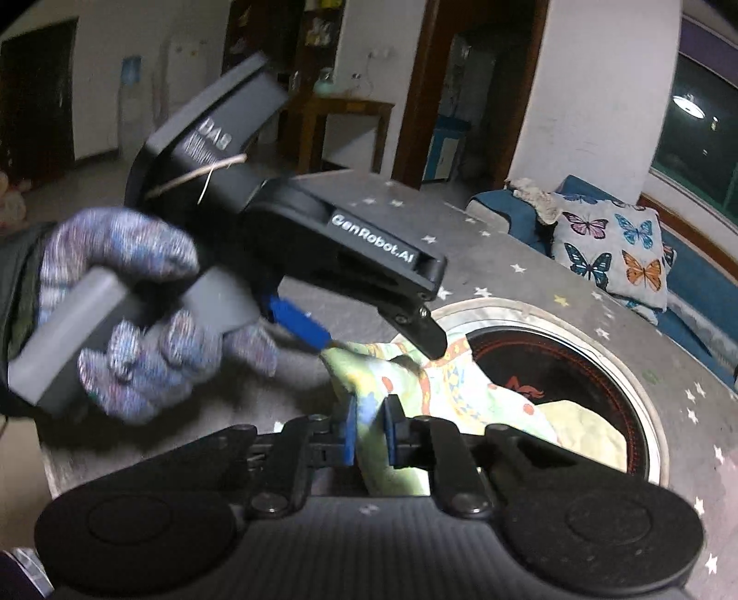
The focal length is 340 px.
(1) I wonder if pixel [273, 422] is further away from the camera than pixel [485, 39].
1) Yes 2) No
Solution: 2) No
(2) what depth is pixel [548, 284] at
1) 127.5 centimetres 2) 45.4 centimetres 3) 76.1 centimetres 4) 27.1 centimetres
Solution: 2) 45.4 centimetres
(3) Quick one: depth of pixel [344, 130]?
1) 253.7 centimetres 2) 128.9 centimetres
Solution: 1) 253.7 centimetres
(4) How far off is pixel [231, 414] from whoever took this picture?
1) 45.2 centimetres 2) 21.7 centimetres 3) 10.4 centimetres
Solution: 2) 21.7 centimetres
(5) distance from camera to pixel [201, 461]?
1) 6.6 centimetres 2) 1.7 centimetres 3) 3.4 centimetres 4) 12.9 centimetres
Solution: 1) 6.6 centimetres
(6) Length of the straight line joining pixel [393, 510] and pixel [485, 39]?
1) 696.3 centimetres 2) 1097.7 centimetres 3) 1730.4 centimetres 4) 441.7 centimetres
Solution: 4) 441.7 centimetres
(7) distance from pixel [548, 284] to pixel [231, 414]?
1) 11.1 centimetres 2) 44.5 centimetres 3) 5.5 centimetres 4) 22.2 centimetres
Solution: 2) 44.5 centimetres
